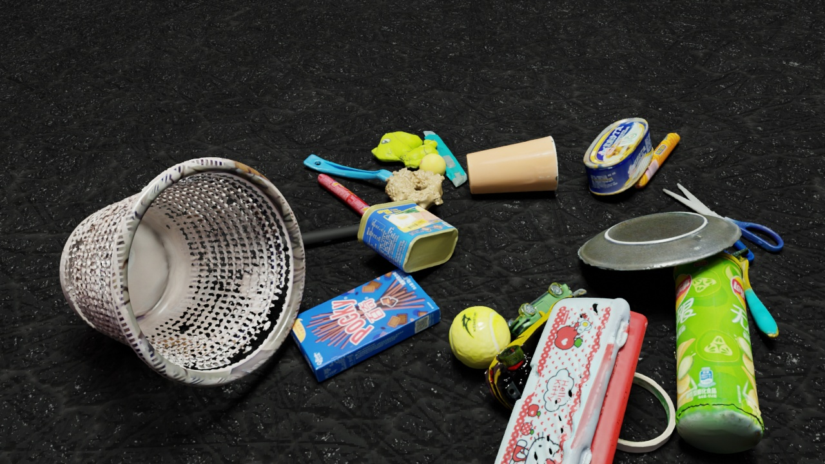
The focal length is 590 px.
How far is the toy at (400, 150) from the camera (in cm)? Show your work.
Opposite edges: (380, 140), (437, 152)
Physical size parallel to the image plane ≈ 9.3 cm
Apparent size = √((437 − 380)² + (152 − 140)²) = 58 px
Depth = focal length × physical size ÷ apparent size = 590 × 9.3 ÷ 58 = 94.6 cm
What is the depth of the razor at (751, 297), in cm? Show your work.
Opposite edges: (738, 250), (771, 338)
Physical size parallel to the image plane ≈ 10.6 cm
Apparent size = √((771 − 738)² + (338 − 250)²) = 94 px
Depth = focal length × physical size ÷ apparent size = 590 × 10.6 ÷ 94 = 66.5 cm
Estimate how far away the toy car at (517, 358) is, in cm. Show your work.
Opposite edges: (566, 284), (494, 396)
Physical size parallel to the image plane ≈ 13.8 cm
Apparent size = √((566 − 494)² + (396 − 284)²) = 133 px
Depth = focal length × physical size ÷ apparent size = 590 × 13.8 ÷ 133 = 61.2 cm
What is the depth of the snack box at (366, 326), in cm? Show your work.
Opposite edges: (301, 352), (423, 291)
Physical size parallel to the image plane ≈ 15.8 cm
Apparent size = √((423 − 301)² + (352 − 291)²) = 136 px
Depth = focal length × physical size ÷ apparent size = 590 × 15.8 ÷ 136 = 68.5 cm
